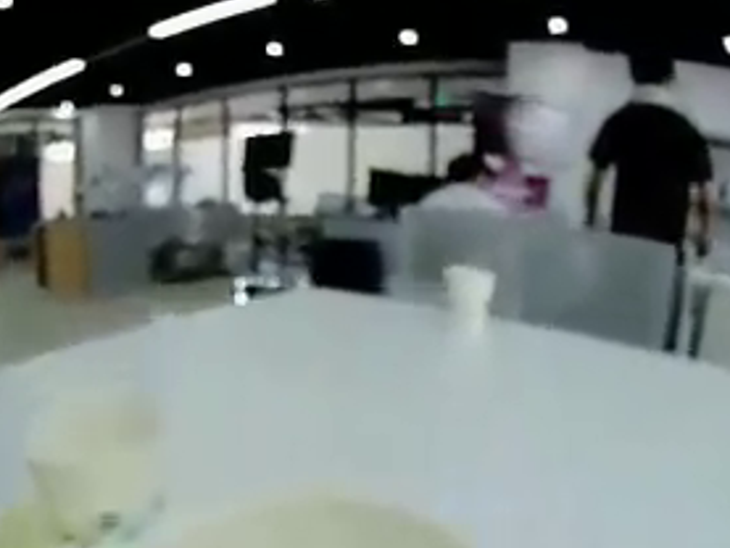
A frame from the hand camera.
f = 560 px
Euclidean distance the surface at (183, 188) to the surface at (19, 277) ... 6.5 feet
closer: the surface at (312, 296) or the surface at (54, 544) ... The surface at (54, 544)
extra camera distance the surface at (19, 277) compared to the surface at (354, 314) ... 13.7 feet
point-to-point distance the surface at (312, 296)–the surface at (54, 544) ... 2.8 feet
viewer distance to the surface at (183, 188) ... 17.9 feet
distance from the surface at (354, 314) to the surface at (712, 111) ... 14.8 feet
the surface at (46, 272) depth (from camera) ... 16.0 feet
